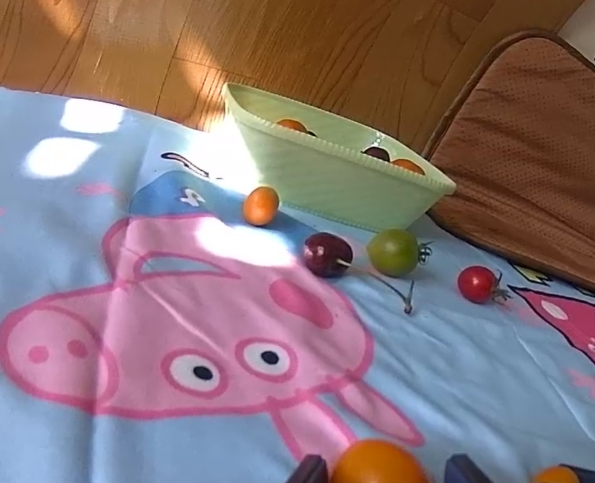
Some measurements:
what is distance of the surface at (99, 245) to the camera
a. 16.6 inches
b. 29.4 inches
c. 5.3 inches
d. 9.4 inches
d.
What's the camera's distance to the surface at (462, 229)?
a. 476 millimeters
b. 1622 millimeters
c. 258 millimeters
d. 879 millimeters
a.
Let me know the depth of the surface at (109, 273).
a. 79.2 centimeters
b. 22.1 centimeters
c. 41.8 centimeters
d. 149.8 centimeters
b.
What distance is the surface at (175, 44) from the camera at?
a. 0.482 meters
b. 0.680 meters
a.
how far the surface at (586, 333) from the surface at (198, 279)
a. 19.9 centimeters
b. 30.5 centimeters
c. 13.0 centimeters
b.
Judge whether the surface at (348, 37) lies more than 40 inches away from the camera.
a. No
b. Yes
a.
